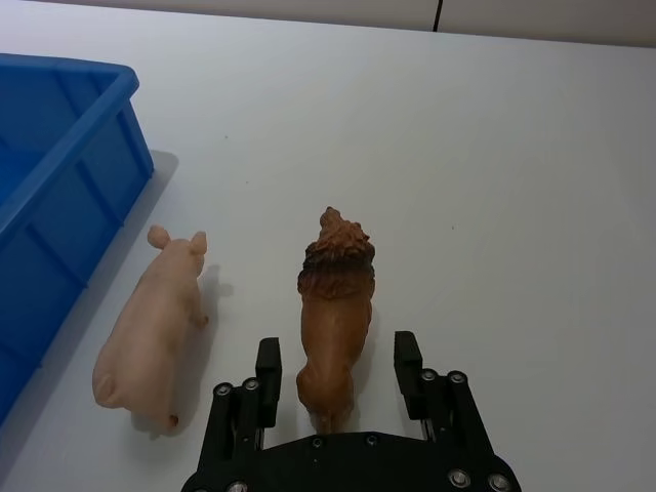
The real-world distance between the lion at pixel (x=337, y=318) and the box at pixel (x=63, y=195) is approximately 0.152 m.
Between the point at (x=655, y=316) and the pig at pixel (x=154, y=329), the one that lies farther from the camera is the point at (x=655, y=316).
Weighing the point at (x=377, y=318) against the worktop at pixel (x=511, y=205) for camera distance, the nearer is the point at (x=377, y=318).
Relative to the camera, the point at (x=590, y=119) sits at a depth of 0.340 m.
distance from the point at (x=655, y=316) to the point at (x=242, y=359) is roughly 0.227 m
